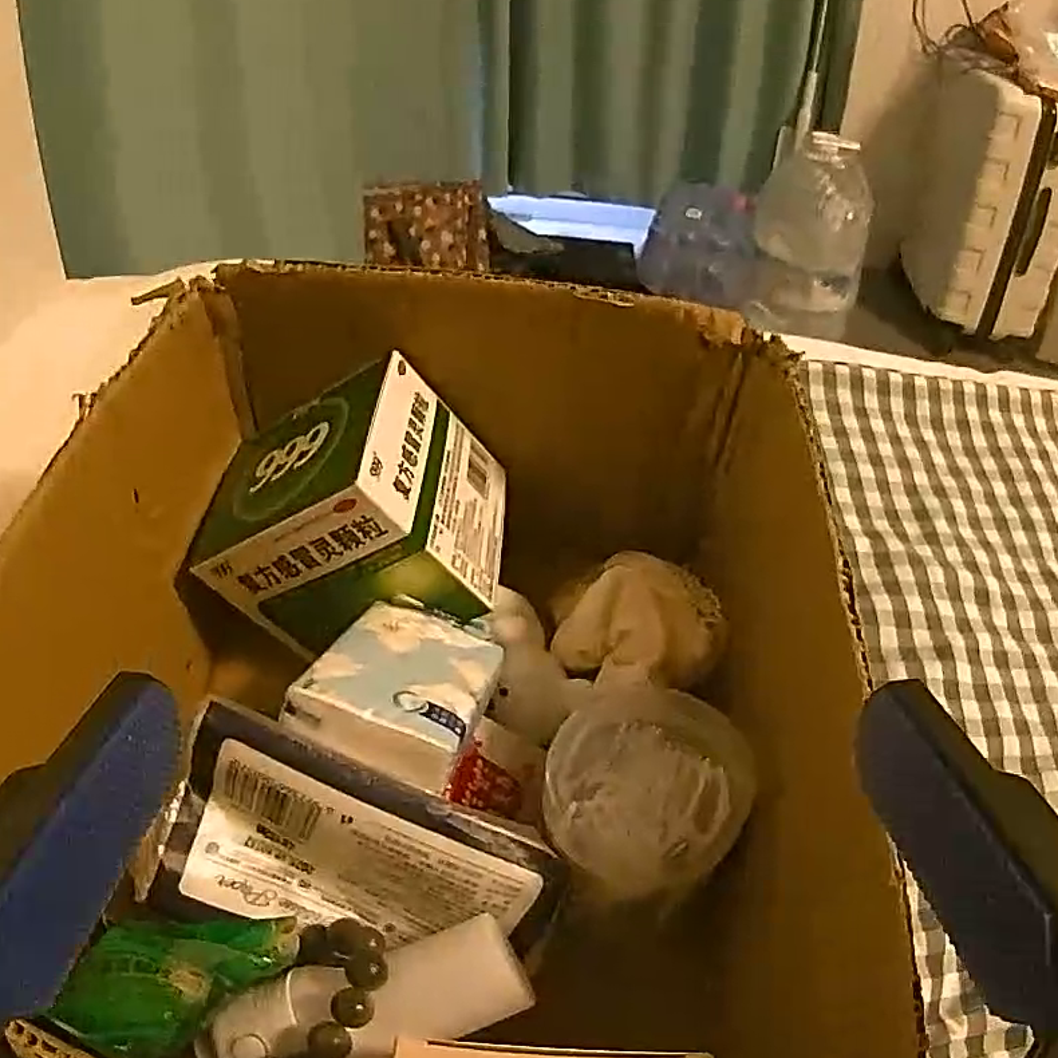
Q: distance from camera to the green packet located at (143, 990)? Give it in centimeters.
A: 15.9cm
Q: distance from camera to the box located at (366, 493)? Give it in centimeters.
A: 24.5cm
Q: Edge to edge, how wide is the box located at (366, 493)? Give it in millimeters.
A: 104mm
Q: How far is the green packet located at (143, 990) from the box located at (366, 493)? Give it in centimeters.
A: 16.0cm
